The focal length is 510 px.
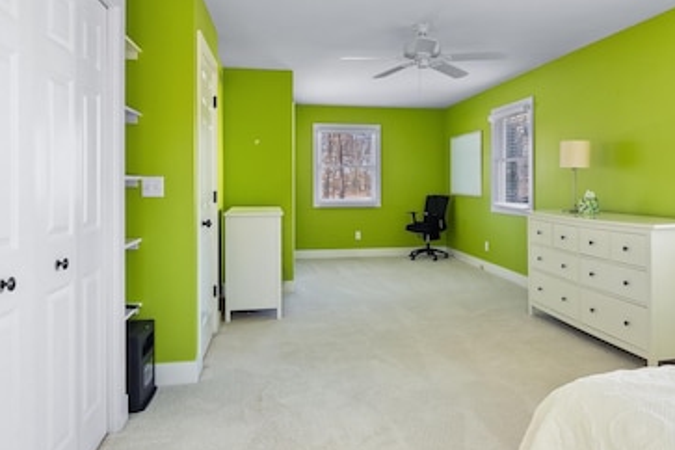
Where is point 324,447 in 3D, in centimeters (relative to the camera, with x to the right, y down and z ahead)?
(-4, 100, 242)

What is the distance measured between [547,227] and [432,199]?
360cm

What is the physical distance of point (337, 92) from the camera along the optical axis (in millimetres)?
6771

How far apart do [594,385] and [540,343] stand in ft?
8.51

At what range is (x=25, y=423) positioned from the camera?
1771mm

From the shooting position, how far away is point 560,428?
4.40 ft

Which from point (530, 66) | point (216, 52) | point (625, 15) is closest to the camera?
point (625, 15)

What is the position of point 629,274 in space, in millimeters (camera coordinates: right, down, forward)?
(1946, 322, 3242)

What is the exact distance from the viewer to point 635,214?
12.5 ft

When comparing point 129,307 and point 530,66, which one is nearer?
point 129,307

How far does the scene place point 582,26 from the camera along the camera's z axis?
151 inches

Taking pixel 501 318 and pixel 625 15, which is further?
pixel 501 318

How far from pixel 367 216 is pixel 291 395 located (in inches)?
206

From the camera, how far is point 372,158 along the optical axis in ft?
26.3

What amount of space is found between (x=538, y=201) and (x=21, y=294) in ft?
16.2

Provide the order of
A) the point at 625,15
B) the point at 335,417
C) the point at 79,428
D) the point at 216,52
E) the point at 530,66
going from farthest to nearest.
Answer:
the point at 530,66 → the point at 216,52 → the point at 625,15 → the point at 335,417 → the point at 79,428

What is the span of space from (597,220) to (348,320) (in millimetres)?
2196

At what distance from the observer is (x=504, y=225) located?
6.20 m

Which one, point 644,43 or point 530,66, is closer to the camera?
point 644,43

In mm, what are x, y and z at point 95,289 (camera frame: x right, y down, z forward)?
(-1050, 270, 2371)

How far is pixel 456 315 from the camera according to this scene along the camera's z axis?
4618mm

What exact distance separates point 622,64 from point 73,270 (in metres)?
4.11

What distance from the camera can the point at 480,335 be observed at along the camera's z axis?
13.1 ft
